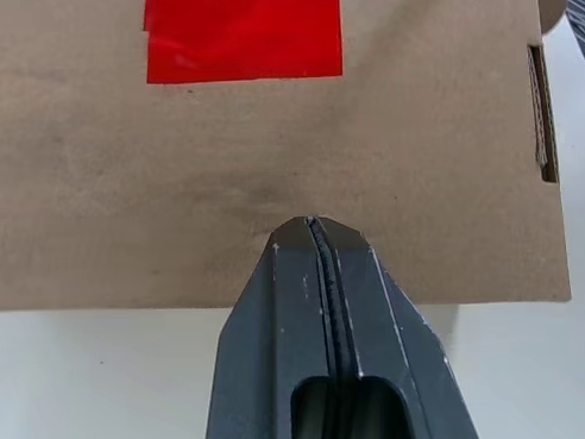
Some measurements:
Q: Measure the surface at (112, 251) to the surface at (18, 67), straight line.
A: 2.0 inches.
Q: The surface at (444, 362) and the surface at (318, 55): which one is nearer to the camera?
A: The surface at (444, 362).
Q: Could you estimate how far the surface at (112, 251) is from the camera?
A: 4.0 inches.
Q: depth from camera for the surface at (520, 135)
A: 4.4 inches.
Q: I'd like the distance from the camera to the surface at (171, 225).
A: 4.1 inches.
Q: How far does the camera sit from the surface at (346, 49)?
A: 4.4 inches.
